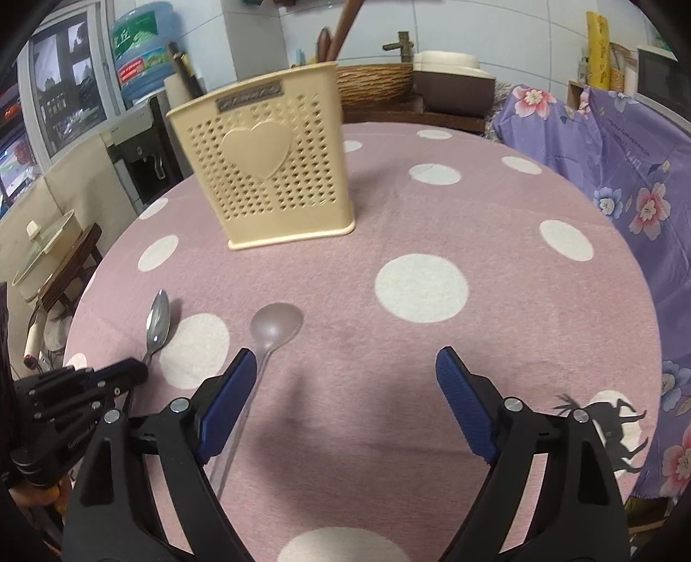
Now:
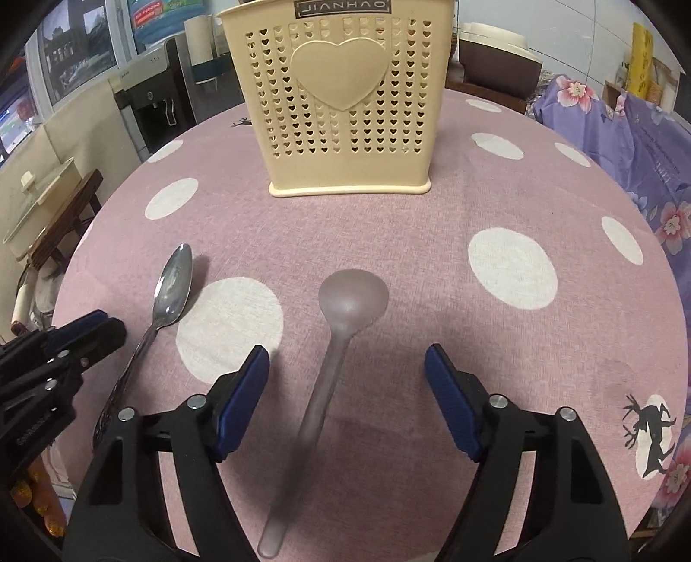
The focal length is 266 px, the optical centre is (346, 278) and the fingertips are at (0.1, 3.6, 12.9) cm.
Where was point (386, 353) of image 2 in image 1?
[296, 363]
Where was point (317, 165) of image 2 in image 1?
[258, 222]
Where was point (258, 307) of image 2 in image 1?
[214, 334]
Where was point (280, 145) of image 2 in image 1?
[229, 210]
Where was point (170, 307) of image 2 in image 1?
[157, 337]
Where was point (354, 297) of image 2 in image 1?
[275, 323]
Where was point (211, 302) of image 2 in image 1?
[183, 333]
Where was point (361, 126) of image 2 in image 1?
[283, 189]
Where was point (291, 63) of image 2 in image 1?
[222, 148]
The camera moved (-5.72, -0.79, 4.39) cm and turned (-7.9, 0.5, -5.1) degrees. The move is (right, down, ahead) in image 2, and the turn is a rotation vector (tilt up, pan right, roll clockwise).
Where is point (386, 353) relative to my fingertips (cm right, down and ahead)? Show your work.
Same point in image 1: (296, 363)
Lens distortion: small
Corrected for the turn = (296, 363) rotated by (7.9, -0.5, 5.1) degrees = (290, 320)
Shift in x = 290 - 386 = -96 px
Pixels from centre = 290 - 346 = -56 px
Depth = (focal length × move right - pixels from centre × move ahead) / shift = (266 × (-5.72) - (-56) × 4.39) / (-96) = (-1521.52 - (-245.84)) / (-96) = -1275.68 / (-96) = 13.3 cm
Right of the camera = (x - centre x) × depth / focal length = (386 - 346) × 13.3 / 266 = 2.0 cm
Down from the camera = (y - centre y) × depth / focal length = (353 - 278) × 13.3 / 266 = 3.8 cm
From the fingertips = (right, down, depth) - fingertips = (2.0, 3.8, 13.3) - (0.1, 3.6, 12.9) = (1.9, 0.2, 0.4) cm
Between the fingers? yes
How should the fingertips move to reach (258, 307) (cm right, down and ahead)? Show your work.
Same point in image 1: (214, 334)
Lens distortion: too large to triangulate
Estimated depth ≈ 14.5 cm
Right of the camera ≈ -5.0 cm
Down from the camera ≈ 1.6 cm
From the fingertips = (right, down, depth) - fingertips = (-5.0, 1.6, 14.5) - (0.1, 3.6, 12.9) = (-5.1, -2.0, 1.6) cm
Between the fingers? no
